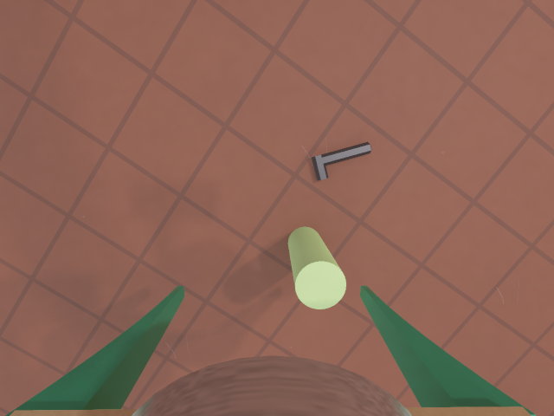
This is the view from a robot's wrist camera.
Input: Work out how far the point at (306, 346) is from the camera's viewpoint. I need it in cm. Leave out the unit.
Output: 20.9
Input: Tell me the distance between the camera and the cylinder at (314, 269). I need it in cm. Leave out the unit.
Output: 12.5
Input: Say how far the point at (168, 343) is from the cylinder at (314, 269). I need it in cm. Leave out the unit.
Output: 15.4
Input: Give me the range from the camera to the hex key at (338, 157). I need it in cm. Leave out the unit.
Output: 17.8
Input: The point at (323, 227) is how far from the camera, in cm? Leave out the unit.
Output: 19.3
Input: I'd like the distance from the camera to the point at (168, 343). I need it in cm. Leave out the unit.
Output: 20.7
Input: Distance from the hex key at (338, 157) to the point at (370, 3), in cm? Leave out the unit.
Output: 10.0
